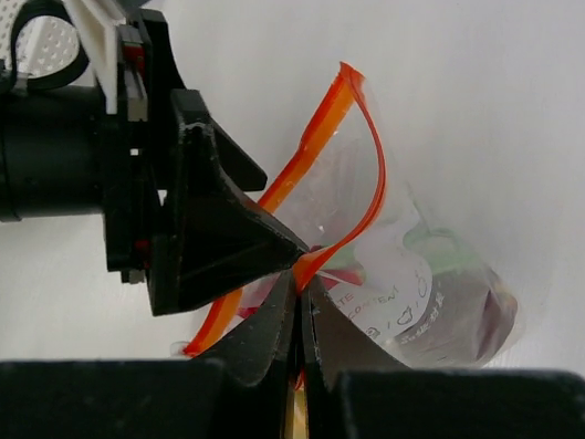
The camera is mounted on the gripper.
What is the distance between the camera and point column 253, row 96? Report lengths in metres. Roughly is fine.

0.42

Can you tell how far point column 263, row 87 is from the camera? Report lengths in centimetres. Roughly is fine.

42

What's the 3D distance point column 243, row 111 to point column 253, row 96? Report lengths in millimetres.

17

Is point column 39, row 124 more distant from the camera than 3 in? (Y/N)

Y.

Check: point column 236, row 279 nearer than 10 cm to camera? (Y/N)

N.

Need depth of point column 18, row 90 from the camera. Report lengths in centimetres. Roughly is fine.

17

